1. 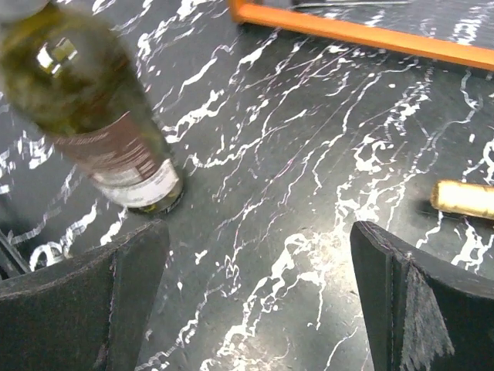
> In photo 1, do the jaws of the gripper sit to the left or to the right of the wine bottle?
right
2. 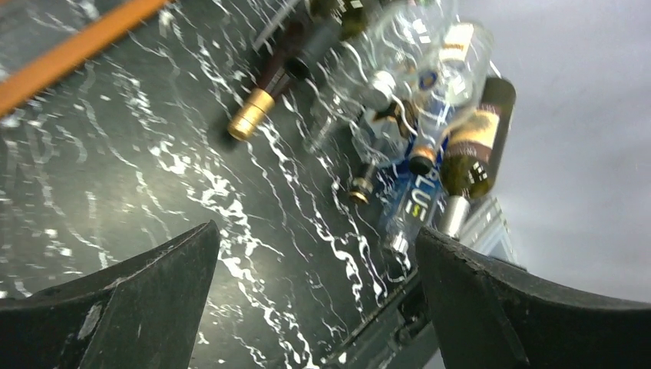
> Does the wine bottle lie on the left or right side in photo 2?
right
